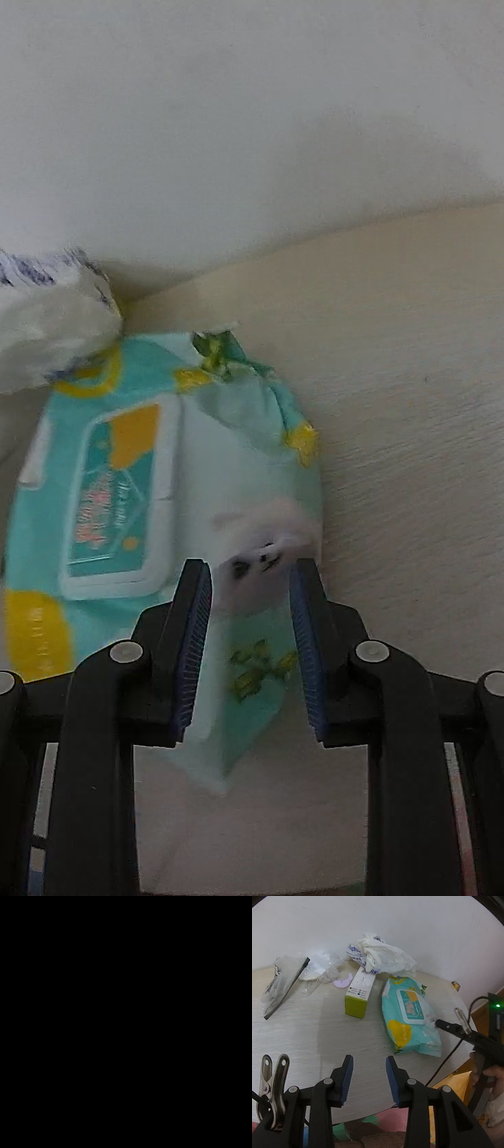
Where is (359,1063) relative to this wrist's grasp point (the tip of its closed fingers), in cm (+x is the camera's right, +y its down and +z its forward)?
(-2.3, 2.4, 5.1)

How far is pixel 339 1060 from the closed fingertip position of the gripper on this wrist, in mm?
71

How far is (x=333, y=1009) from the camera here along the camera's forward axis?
0.695ft

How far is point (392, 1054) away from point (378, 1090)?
7.0cm

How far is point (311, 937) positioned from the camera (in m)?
0.222

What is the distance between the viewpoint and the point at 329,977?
0.811 ft

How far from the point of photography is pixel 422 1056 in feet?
0.747

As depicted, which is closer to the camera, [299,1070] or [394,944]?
[299,1070]

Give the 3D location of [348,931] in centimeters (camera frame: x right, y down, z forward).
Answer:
(-7.6, -25.0, 25.0)

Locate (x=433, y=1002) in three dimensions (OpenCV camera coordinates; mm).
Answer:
(171, -60, 340)

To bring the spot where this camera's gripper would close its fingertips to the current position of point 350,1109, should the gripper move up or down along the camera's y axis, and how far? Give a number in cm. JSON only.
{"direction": "down", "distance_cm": 8.6}

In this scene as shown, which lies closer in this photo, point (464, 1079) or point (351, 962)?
point (351, 962)

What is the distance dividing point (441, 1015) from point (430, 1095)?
12.16 inches

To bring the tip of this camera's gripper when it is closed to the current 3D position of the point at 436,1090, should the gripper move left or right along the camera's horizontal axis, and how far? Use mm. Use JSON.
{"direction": "right", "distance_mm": 49}

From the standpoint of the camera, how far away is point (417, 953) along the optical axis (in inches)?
14.68

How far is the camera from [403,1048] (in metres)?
0.199

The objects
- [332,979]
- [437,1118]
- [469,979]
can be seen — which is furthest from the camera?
[469,979]

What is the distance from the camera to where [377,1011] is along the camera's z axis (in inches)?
9.54

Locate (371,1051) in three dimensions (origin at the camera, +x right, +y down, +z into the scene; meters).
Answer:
(-0.012, 0.050, 0.196)

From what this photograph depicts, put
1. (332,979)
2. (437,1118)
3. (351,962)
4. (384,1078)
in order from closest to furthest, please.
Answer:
(437,1118) < (384,1078) < (332,979) < (351,962)

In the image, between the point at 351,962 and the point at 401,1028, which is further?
the point at 351,962

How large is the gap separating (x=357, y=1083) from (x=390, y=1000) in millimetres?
162

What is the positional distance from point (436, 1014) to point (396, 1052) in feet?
0.650

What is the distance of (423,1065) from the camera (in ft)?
0.724

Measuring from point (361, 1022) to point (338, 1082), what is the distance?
15.2cm

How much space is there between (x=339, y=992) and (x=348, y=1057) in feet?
0.563

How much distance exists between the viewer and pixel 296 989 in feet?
0.674
